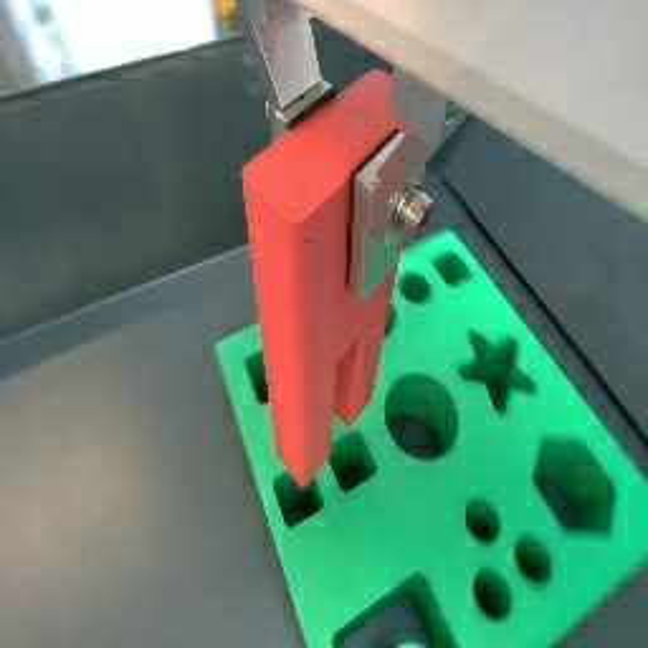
Operator: I'd like the distance from the camera to the point at (302, 224). (in centimeters) Answer in a sentence.
Robot: I'd say 10.8 centimetres.
Operator: For the log: distance between the point at (148, 99) and the point at (302, 224) in centimeters? Tell me briefly.
Robot: About 30.0 centimetres apart.
Operator: How far away from the viewer does the point at (330, 603) sit in centimeters? Answer in a sentence.
Robot: It's roughly 22.5 centimetres from the lens.
Operator: Depth estimate for the point at (573, 251), please. (in centimeters) Tell me briefly.
Robot: Somewhere near 36.6 centimetres.
Operator: What's the z-distance of the point at (148, 99) from the camera in centimeters? Tell me briefly.
Robot: Looks like 34.0 centimetres.
Operator: Between the point at (522, 391) and the point at (345, 274), what's closest to the camera? Answer in a sentence.
Robot: It looks like the point at (345, 274) is nearer.
